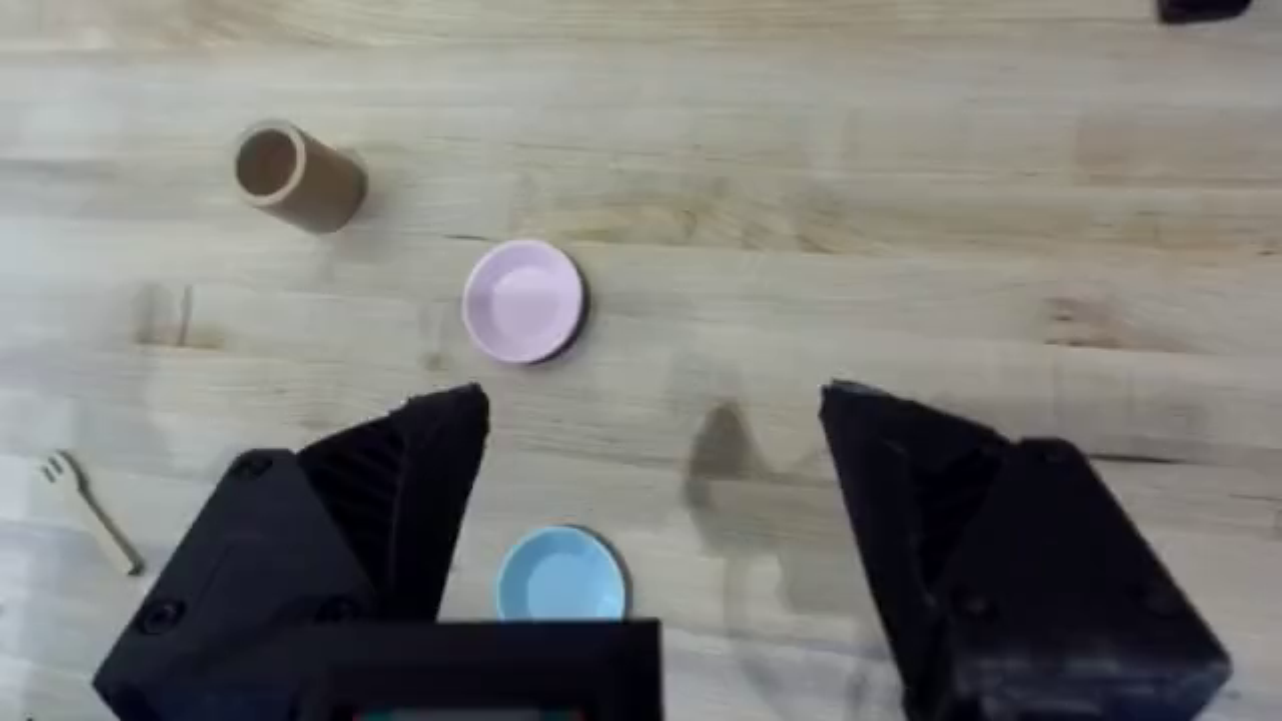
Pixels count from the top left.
The breadth of the pink plate is about eighty millimetres.
Between the pink plate at pixel (x=523, y=293) and the tan container at pixel (x=301, y=181), the distance is one hundred fifty-three millimetres.
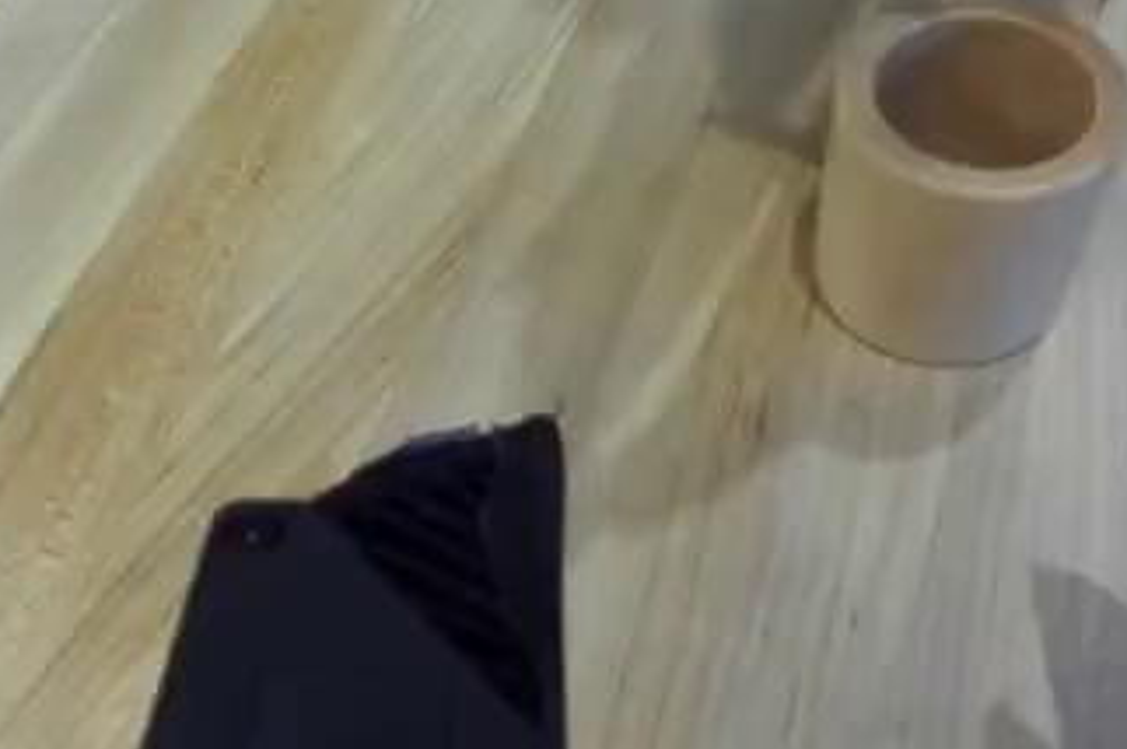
The breadth of the tan cylindrical cup is about fifty-two millimetres.
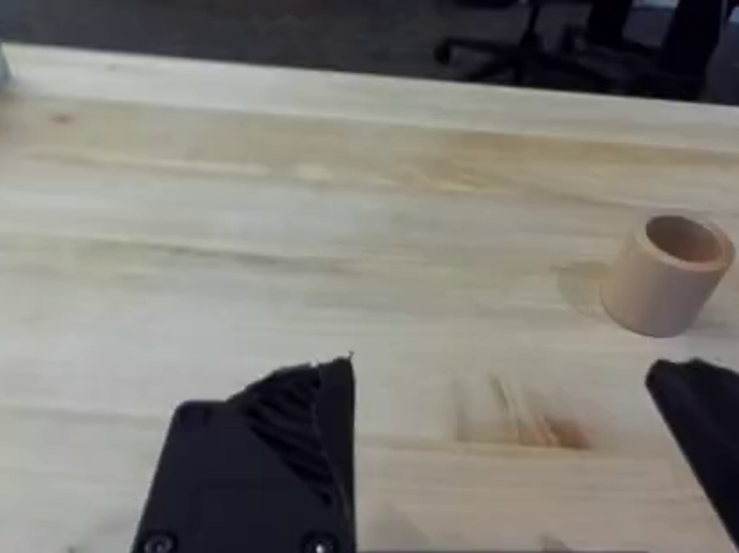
The breadth of the tan container is about fifty-six millimetres.
